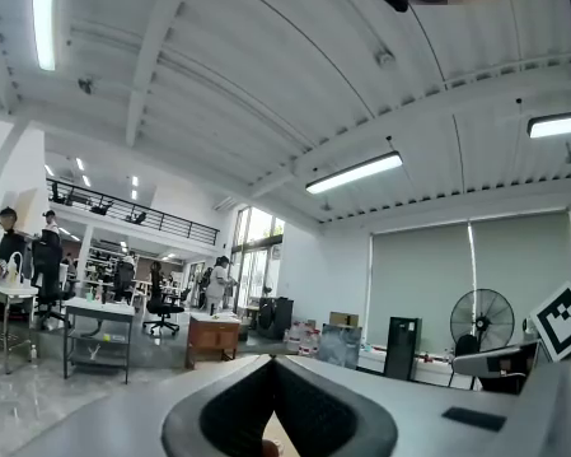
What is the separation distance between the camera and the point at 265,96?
1.71 m

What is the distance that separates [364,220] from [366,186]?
1.03m

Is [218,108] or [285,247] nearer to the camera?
[218,108]

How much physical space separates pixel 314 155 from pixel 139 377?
10.985 feet

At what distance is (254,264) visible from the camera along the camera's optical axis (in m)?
5.91

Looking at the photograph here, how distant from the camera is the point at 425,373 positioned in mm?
2006

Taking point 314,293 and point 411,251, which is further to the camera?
point 314,293

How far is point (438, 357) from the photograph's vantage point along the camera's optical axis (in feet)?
7.09

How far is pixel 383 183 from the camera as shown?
2.80 m

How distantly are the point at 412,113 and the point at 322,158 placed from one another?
3.562 feet

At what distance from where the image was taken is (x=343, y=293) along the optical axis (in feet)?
11.80

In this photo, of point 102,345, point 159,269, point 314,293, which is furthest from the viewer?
point 314,293

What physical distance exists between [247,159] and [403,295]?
336.0 cm

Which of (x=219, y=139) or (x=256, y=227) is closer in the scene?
(x=219, y=139)

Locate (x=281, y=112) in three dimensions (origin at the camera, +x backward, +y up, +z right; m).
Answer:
(-1.887, 1.197, -0.027)

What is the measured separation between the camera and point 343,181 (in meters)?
2.28

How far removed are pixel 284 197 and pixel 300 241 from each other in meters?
1.64

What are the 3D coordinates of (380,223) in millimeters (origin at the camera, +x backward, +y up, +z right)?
(-3572, 136, 1841)

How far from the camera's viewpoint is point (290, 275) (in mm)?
4793

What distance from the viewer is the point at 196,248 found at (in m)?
5.71

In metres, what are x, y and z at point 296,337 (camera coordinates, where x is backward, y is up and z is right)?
(-3.187, -2.013, 0.235)

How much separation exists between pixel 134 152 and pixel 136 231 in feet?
14.19

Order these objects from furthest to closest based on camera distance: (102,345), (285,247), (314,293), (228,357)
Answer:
(285,247) > (314,293) > (228,357) > (102,345)
